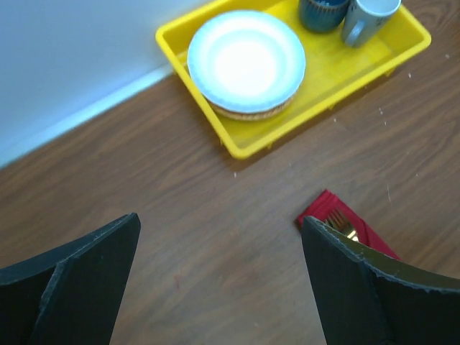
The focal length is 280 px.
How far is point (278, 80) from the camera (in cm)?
43.0
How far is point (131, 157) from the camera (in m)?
0.441
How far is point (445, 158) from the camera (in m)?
0.454
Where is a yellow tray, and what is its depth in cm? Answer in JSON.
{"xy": [339, 70], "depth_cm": 48.5}
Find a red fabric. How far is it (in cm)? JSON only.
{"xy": [328, 201], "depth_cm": 41.2}
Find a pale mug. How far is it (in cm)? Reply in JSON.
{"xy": [366, 16], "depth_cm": 41.5}
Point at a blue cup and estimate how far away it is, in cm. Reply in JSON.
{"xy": [321, 16], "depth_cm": 45.8}
